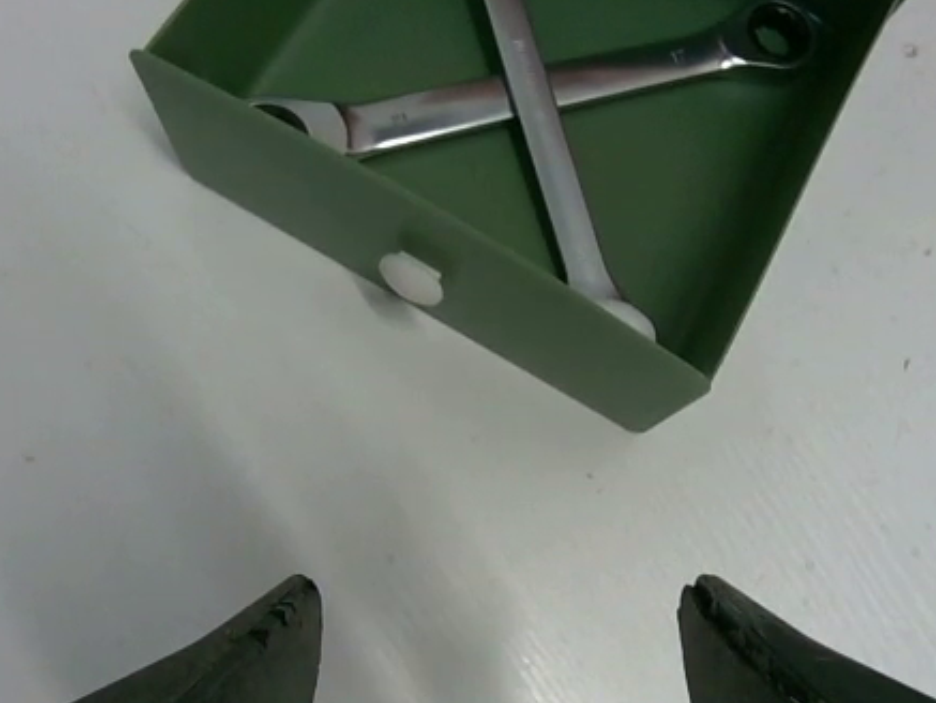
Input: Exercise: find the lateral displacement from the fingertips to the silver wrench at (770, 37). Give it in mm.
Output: right by 107
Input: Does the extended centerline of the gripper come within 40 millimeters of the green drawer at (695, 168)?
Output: No
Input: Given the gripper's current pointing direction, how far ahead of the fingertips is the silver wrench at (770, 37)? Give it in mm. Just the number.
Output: 263
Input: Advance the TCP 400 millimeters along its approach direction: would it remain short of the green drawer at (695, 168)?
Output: No
